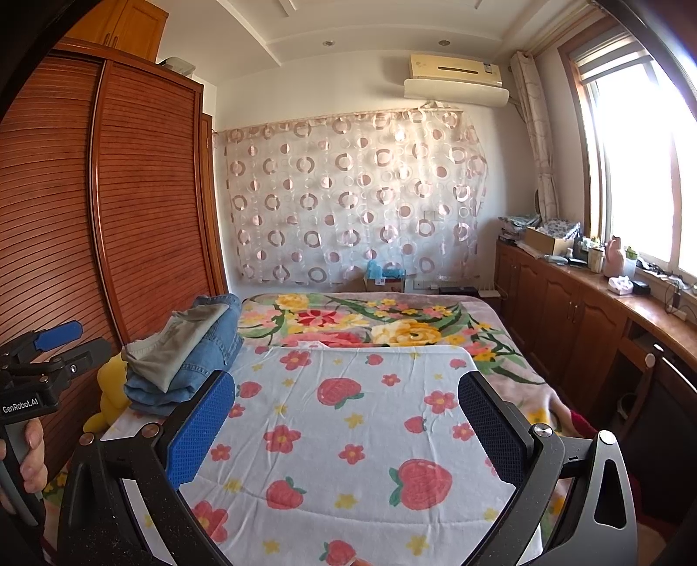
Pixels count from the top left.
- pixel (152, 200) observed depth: 0.897 m.
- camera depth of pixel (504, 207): 1.812 m.
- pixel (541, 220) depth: 1.553 m.
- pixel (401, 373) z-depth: 0.487 m.
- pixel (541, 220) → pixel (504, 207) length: 0.342 m.
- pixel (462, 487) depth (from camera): 0.256 m.
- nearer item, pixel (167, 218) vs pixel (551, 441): Pixel (551, 441).
